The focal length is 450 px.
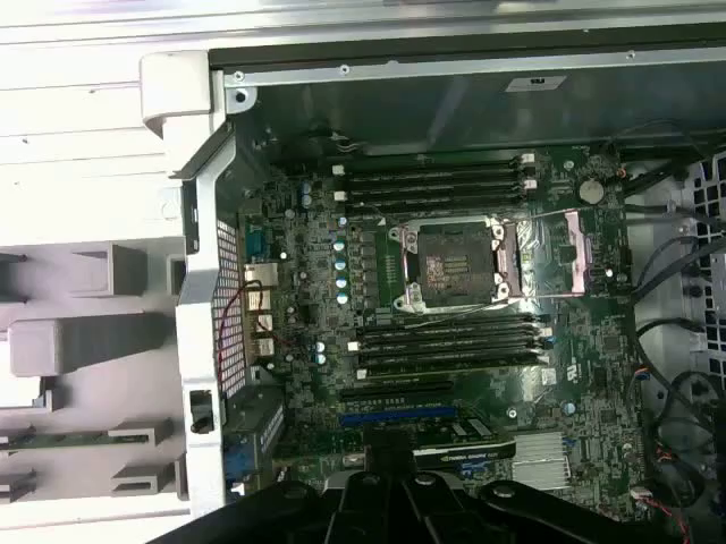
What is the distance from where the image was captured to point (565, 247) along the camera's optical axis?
1.190 ft

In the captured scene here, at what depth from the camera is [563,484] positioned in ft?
1.16

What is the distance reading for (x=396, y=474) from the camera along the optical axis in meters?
0.13

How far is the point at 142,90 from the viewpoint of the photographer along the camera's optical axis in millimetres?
212

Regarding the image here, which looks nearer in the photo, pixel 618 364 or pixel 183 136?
pixel 183 136

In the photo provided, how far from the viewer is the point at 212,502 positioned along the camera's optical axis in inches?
7.96

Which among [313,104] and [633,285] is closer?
[313,104]

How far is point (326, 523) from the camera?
106mm

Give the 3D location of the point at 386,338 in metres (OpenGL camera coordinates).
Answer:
(0.020, -0.047, -0.354)

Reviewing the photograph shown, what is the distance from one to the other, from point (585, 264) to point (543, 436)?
141mm

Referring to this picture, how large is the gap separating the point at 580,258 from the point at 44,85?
0.47 meters

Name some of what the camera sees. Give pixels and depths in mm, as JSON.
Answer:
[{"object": "socket", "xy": [459, 263], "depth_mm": 359}]

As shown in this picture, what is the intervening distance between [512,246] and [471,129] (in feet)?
0.32

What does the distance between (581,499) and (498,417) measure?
94mm

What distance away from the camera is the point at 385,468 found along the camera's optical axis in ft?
0.43

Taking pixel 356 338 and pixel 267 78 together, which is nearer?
pixel 267 78

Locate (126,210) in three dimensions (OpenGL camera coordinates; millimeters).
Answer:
(-196, 57, -374)

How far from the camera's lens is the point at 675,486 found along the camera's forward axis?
349 millimetres
